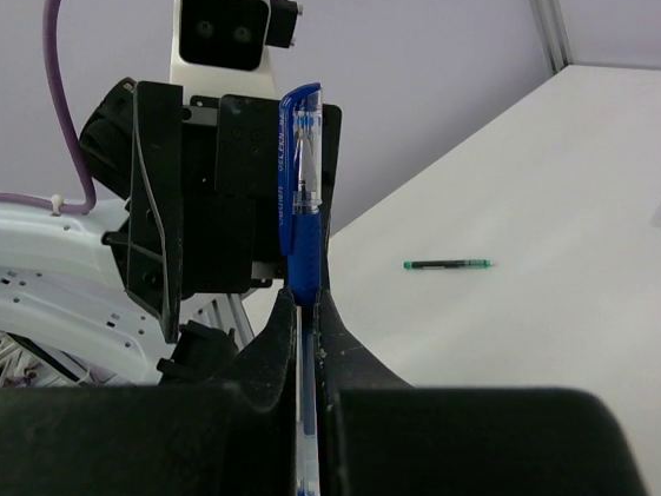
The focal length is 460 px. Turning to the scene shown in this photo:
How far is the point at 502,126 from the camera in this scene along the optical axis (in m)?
0.77

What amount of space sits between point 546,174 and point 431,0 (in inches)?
13.70

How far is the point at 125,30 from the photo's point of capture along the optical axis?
0.60 m

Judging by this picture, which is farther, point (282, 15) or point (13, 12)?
point (13, 12)

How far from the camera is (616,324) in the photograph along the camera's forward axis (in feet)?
1.39

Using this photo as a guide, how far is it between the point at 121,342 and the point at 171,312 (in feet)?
1.05

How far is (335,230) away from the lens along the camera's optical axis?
0.84 m

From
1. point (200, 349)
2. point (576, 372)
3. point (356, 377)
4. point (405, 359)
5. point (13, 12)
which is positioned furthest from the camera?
point (13, 12)

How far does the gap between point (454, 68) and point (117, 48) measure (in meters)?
0.55

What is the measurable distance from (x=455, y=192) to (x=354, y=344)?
2.082 ft

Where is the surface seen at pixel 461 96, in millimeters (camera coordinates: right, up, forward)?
(236, 275, 833)

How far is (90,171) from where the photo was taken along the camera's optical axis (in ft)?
1.00

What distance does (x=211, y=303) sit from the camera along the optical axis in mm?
799

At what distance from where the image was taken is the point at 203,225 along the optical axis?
22.6cm

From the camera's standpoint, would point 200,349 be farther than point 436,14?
No

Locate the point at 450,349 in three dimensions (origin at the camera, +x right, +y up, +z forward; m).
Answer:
(0.126, -0.106, 0.492)

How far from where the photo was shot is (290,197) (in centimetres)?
13.2

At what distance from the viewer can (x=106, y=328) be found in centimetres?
43.2

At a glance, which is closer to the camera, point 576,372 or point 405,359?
point 576,372

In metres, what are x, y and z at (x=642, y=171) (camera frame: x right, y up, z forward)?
(0.366, 0.090, 0.547)

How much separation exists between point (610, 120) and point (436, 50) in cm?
29.6

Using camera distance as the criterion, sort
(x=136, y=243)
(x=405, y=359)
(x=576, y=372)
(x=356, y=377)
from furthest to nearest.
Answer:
(x=405, y=359) > (x=576, y=372) > (x=136, y=243) > (x=356, y=377)

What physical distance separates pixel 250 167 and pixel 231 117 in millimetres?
26
